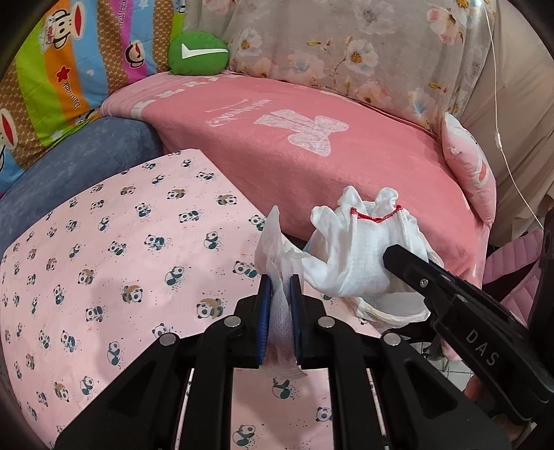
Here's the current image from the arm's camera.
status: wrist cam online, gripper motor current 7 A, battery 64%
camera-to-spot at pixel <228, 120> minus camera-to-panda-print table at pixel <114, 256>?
23.6 centimeters.
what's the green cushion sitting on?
the pink-covered bed
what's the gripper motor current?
7 A
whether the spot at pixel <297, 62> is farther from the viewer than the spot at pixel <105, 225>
Yep.
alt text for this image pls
Black robotic gripper near a white bag in a bedroom with colorful fabrics.
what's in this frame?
A black gripper is over a pink panda-print surface near a white bag with red trim, with a pink-covered bed and a floral curtain behind.
